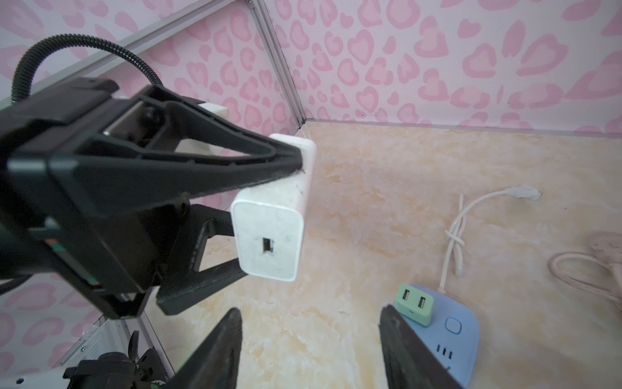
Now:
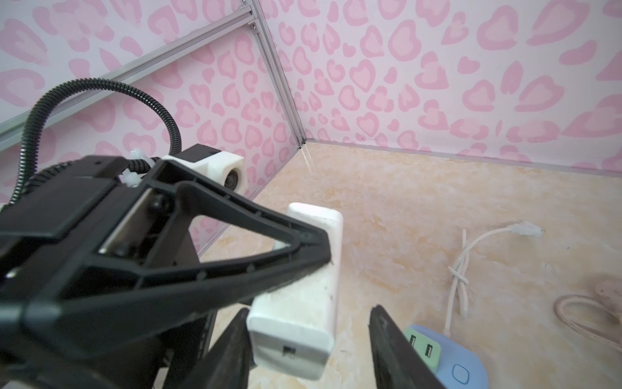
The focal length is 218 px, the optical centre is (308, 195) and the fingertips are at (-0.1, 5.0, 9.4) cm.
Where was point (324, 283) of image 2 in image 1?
[295, 183]
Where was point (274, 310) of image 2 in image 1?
[253, 197]
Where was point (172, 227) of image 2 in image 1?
[163, 135]
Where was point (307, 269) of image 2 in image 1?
[281, 171]
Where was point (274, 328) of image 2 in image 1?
[254, 213]
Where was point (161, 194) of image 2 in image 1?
[152, 106]
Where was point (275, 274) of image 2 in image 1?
[253, 170]
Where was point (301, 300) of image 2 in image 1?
[276, 192]
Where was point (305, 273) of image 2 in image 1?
[280, 175]
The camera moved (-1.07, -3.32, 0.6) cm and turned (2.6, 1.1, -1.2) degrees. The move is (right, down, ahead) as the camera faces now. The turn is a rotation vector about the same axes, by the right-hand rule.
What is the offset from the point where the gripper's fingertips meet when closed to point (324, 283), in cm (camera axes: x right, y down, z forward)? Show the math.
Same point in image 1: (295, 183)
Lens distortion: small
Corrected for the turn = (295, 183) rotated by (-2.6, -1.1, 1.2) degrees = (291, 193)
Shift in y = 193 - 283 = -90 px
Pixels from centre = 193 - 195 = -2 px
Depth = (focal length * move down - pixels from centre * move ahead) / shift = (218 * (-3.32) - (-2) * 0.6) / (-90) = (-723.76 - (-1.2)) / (-90) = -722.56 / (-90) = 8.0 cm
Right of the camera ~ 0.6 cm
Down from the camera ~ 3.0 cm
From the fingertips = (right, down, depth) - fingertips = (0.6, 3.0, 8.0) - (-0.1, 5.0, 9.4) = (0.7, -2.0, -1.4) cm
Between the fingers? no
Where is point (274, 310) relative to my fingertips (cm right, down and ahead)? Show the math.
Same point in image 1: (253, 197)
Lens distortion: small
Corrected for the turn = (253, 197) rotated by (-2.6, -1.1, 1.2) degrees = (248, 206)
Shift in y = 206 - 310 = -104 px
Pixels from centre = 206 - 195 = 11 px
Depth = (focal length * move down - pixels from centre * move ahead) / shift = (218 * (-3.32) - 11 * 0.6) / (-104) = (-723.76 - 6.6) / (-104) = -730.36 / (-104) = 7.0 cm
Right of the camera ~ -1.1 cm
Down from the camera ~ 3.5 cm
From the fingertips = (right, down, depth) - fingertips = (-1.1, 3.5, 7.0) - (-0.1, 5.0, 9.4) = (-1.0, -1.5, -2.4) cm
Between the fingers? no
